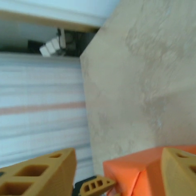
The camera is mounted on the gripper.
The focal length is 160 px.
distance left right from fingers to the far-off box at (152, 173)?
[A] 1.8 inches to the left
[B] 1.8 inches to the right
B

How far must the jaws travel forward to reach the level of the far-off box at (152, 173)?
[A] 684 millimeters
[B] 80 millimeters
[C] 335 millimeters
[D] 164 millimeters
B

